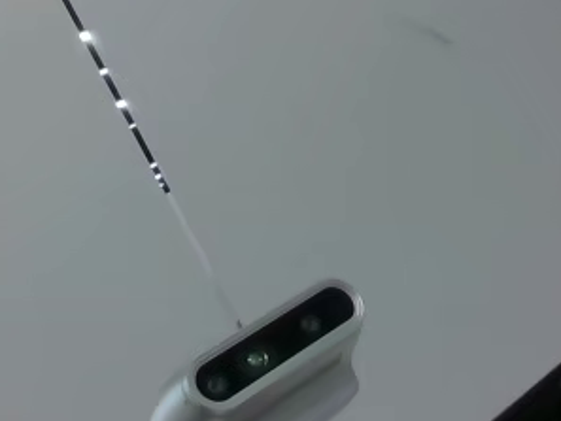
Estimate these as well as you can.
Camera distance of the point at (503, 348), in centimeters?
87.4 cm.
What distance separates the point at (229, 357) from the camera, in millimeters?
449 mm.
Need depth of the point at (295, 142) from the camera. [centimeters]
87.5 cm.
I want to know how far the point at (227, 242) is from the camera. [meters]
0.865 m.
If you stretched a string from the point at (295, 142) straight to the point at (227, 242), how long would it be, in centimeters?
9.3 cm.
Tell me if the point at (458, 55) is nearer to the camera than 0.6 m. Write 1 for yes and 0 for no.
0
